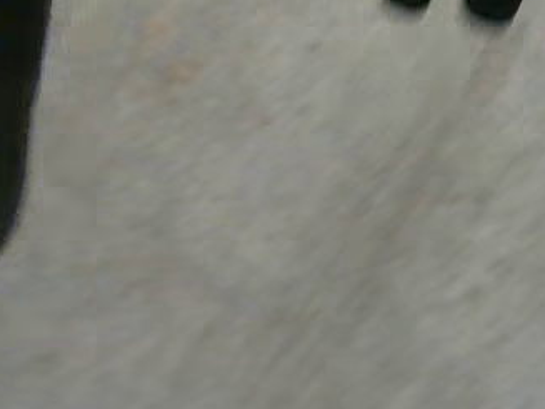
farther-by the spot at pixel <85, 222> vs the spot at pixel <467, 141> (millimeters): 131
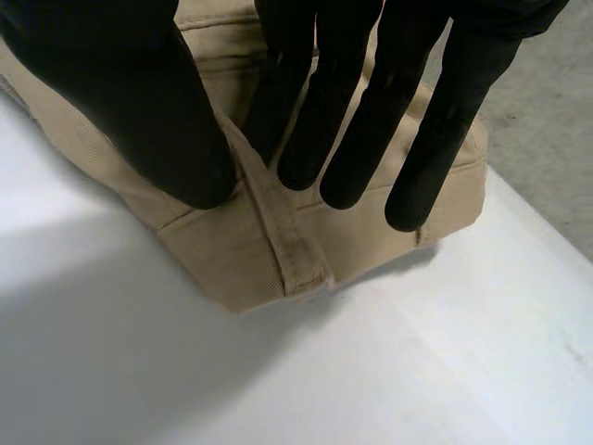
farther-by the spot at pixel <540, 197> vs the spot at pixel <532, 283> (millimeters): 277
